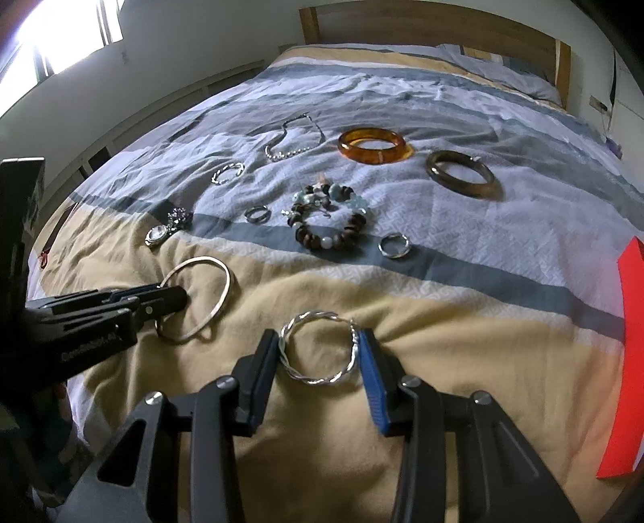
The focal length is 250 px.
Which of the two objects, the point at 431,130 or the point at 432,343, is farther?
the point at 431,130

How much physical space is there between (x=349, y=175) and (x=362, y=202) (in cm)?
4.6

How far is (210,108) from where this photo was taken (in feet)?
1.728

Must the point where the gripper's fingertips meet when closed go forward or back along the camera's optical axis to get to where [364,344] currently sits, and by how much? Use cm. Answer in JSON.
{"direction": "back", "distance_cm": 2.7}

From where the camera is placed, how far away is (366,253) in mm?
151

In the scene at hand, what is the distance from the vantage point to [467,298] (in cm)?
12.1

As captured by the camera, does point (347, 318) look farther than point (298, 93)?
No

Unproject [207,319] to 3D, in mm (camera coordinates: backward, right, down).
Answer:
(-136, -67, 29)

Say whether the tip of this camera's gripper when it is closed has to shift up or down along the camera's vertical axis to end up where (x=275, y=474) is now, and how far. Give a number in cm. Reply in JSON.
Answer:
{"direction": "down", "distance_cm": 4.4}

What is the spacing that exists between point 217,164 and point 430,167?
0.246m

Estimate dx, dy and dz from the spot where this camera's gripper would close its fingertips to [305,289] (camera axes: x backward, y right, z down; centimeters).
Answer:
(-1.1, -0.9, -2.6)

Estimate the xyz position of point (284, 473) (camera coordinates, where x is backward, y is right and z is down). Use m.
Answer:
(-0.071, -0.013, 0.079)

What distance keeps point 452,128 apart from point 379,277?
286 mm

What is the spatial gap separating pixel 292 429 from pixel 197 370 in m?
0.061

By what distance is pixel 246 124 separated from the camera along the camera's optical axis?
0.361 m

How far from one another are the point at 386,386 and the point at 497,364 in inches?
2.66

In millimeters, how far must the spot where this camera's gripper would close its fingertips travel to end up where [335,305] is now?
20

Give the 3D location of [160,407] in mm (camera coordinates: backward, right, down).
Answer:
(-56, -49, 42)

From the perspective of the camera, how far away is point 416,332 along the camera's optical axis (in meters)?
0.112

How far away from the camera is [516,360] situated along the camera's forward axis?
0.090 m

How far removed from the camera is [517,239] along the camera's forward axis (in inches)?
5.60

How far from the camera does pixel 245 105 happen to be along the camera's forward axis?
0.474 m

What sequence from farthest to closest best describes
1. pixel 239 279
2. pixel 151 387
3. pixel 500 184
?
pixel 500 184, pixel 239 279, pixel 151 387

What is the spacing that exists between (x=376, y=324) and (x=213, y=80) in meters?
1.876

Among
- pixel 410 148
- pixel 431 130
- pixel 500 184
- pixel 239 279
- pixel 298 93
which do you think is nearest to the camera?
pixel 239 279

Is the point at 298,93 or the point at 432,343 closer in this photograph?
the point at 432,343

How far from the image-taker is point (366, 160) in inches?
8.87
